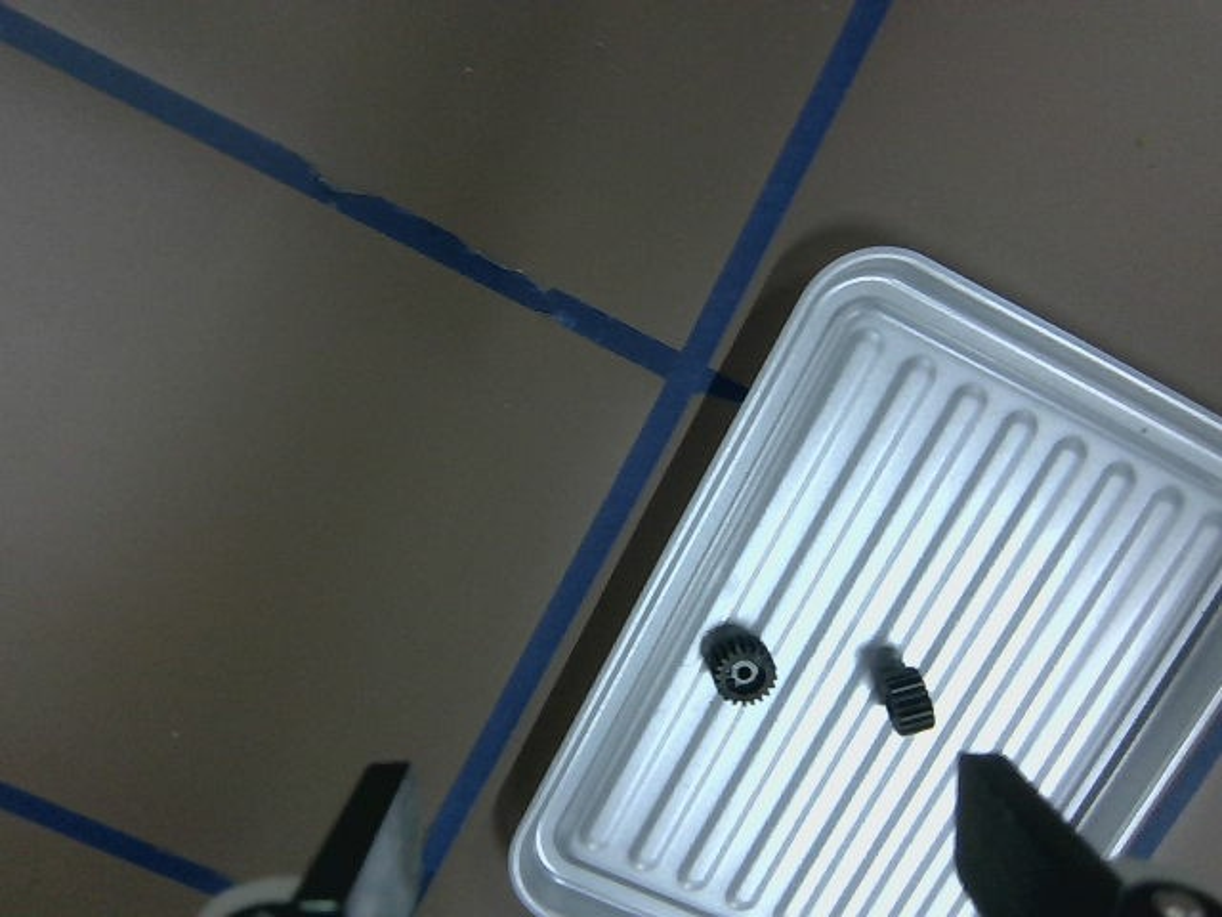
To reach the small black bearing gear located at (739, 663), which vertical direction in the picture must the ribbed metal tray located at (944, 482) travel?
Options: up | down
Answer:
down
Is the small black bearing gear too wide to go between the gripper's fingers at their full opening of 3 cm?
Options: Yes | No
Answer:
No
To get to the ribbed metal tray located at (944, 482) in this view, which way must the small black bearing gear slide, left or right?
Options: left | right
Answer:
right
